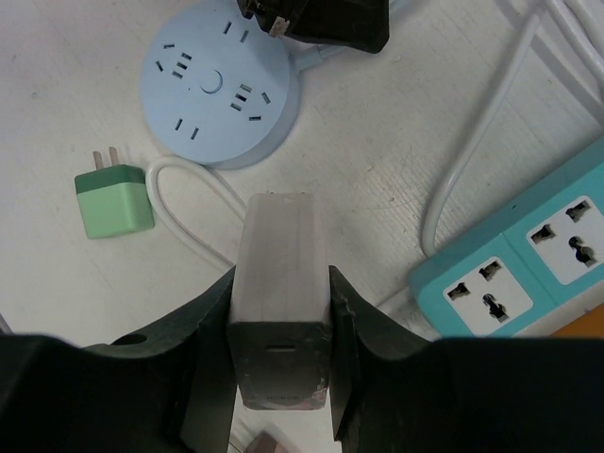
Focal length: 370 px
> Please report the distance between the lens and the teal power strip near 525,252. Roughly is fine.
0.18 m.
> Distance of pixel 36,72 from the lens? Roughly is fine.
0.28 m.
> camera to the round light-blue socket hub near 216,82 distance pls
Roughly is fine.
0.23 m.
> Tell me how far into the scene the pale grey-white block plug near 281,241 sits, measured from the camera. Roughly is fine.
0.12 m.
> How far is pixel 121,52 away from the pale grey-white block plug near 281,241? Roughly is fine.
0.24 m.
